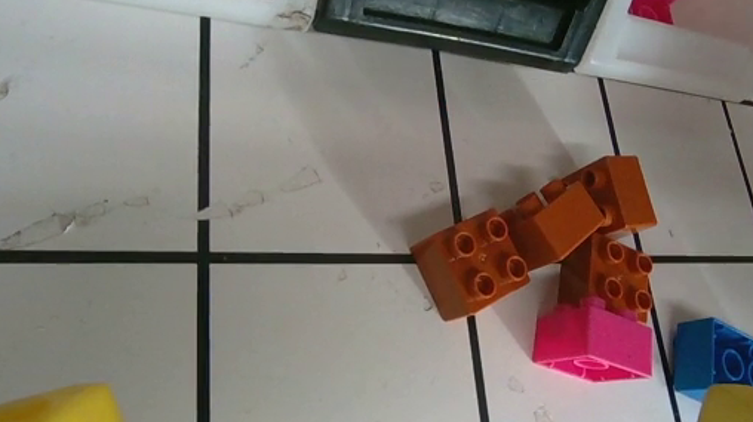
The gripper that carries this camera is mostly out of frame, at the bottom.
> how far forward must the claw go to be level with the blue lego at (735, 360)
131 mm.
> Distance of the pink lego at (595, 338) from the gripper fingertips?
138 mm.
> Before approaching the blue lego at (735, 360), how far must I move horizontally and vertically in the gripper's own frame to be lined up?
Right: 147 mm and down: 106 mm.
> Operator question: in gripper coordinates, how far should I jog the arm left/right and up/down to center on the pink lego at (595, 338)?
Right: 69 mm and down: 66 mm.
